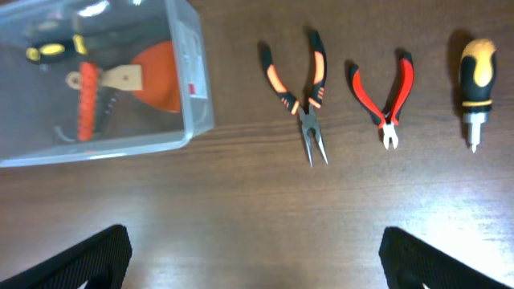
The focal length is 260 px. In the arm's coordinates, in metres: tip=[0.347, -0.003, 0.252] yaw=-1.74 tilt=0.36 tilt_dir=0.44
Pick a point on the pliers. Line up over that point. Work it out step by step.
Pliers: pixel (307, 117)
Where the gripper would land: (297, 144)
Error right in the picture ≈ 0.013 m
Error up in the picture ≈ 0.037 m
Picture right, in the arm's axes = (cos(yaw), sin(yaw)) = (cos(-1.74), sin(-1.74)) = (-0.168, -0.986)
Picture up, in the arm's axes = (-sin(yaw), cos(yaw)) = (0.986, -0.168)
Move = error right × picture right + error up × picture up = 0.013 × (-0.168, -0.986) + 0.037 × (0.986, -0.168) = (0.034, -0.019) m
New position = tip + move = (0.347, -0.003) + (0.034, -0.019) = (0.381, -0.022) m
Length of the move = √(0.034² + (-0.019)²) = 0.039 m
Lined up before the move (within 0.02 m)? 0.039 ≥ 0.02, so no
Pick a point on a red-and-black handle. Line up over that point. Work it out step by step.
Red-and-black handle: pixel (286, 96)
Where the gripper would land: (297, 144)
Error right in the picture ≈ -0.014 m
Error up in the picture ≈ 0.063 m
Picture right, in the arm's axes = (cos(yaw), sin(yaw)) = (cos(-1.74), sin(-1.74)) = (-0.168, -0.986)
Picture up, in the arm's axes = (-sin(yaw), cos(yaw)) = (0.986, -0.168)
Move = error right × picture right + error up × picture up = -0.014 × (-0.168, -0.986) + 0.063 × (0.986, -0.168) = (0.064, 0.003) m
New position = tip + move = (0.347, -0.003) + (0.064, 0.003) = (0.411, 0.000) m
Length of the move = √(0.064² + 0.003²) = 0.064 m
Lined up before the move (within 0.02 m)? 0.064 ≥ 0.02, so no
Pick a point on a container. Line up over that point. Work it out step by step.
Container: pixel (141, 129)
Where the gripper would land: (297, 144)
Error right in the picture ≈ -0.235 m
Error up in the picture ≈ 0.016 m
Picture right, in the arm's axes = (cos(yaw), sin(yaw)) = (cos(-1.74), sin(-1.74)) = (-0.168, -0.986)
Picture up, in the arm's axes = (-sin(yaw), cos(yaw)) = (0.986, -0.168)
Move = error right × picture right + error up × picture up = -0.235 × (-0.168, -0.986) + 0.016 × (0.986, -0.168) = (0.055, 0.229) m
New position = tip + move = (0.347, -0.003) + (0.055, 0.229) = (0.402, 0.226) m
Length of the move = √(0.055² + 0.229²) = 0.236 m
Lined up before the move (within 0.02 m)? 0.236 ≥ 0.02, so no
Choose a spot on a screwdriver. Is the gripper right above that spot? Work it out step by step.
Screwdriver: pixel (477, 79)
Where the gripper would land: (297, 144)
Error right in the picture ≈ 0.184 m
Error up in the picture ≈ 0.079 m
Picture right, in the arm's axes = (cos(yaw), sin(yaw)) = (cos(-1.74), sin(-1.74)) = (-0.168, -0.986)
Picture up, in the arm's axes = (-sin(yaw), cos(yaw)) = (0.986, -0.168)
Move = error right × picture right + error up × picture up = 0.184 × (-0.168, -0.986) + 0.079 × (0.986, -0.168) = (0.047, -0.195) m
New position = tip + move = (0.347, -0.003) + (0.047, -0.195) = (0.394, -0.198) m
Length of the move = √(0.047² + (-0.195)²) = 0.201 m
Lined up (within 0.02 m)? 0.201 ≥ 0.02, so no
